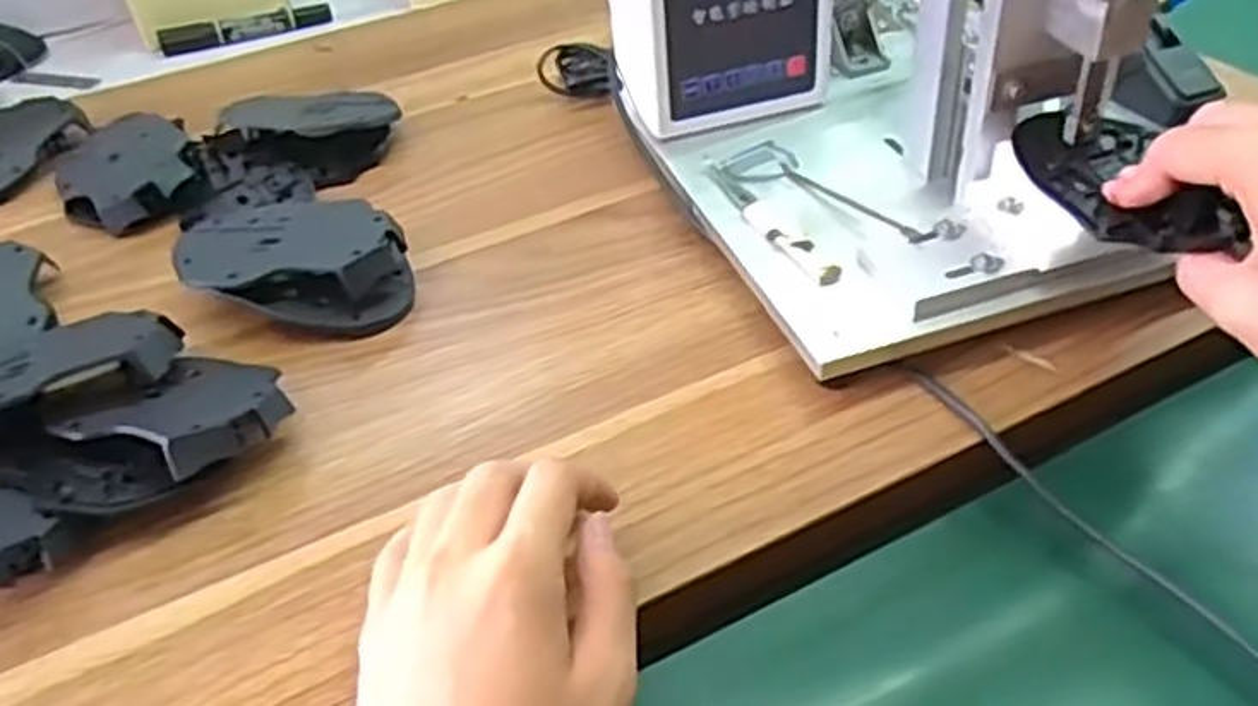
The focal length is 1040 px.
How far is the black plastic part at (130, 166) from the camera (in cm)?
62.1
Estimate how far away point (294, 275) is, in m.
0.513
